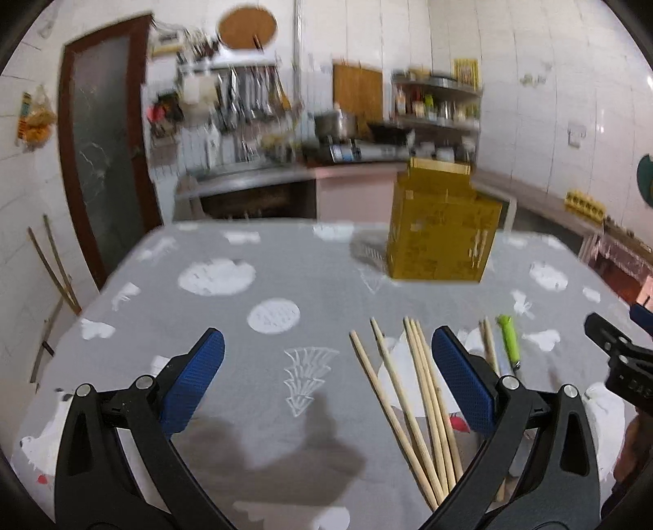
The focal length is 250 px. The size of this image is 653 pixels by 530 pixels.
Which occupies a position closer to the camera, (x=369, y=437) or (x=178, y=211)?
(x=369, y=437)

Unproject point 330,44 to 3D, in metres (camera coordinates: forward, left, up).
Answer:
(1.267, -0.027, 1.483)

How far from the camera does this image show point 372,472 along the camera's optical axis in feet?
0.453

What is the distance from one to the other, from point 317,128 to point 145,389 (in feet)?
4.688

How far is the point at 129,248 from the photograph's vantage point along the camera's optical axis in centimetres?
127.6

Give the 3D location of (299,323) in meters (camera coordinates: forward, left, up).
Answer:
(0.284, 0.031, -0.073)

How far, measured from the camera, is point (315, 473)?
0.138m

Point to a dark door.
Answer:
[102,163]

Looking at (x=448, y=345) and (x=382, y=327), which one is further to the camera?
(x=382, y=327)

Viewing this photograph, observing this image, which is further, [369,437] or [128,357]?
[128,357]

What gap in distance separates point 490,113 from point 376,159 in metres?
1.204

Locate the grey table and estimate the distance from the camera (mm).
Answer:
(286,285), 344 mm

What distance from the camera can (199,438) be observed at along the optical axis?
0.499ft

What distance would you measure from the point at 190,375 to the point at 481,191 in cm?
159.0

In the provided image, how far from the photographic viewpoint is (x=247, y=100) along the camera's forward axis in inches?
47.59

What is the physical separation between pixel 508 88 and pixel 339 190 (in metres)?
1.624

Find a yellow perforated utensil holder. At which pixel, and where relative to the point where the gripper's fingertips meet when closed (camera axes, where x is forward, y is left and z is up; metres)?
[443, 230], offset (0.186, -0.159, 0.074)

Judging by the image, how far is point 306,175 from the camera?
1056 mm

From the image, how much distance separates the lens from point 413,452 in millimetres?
147

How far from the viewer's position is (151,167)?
45.20 inches
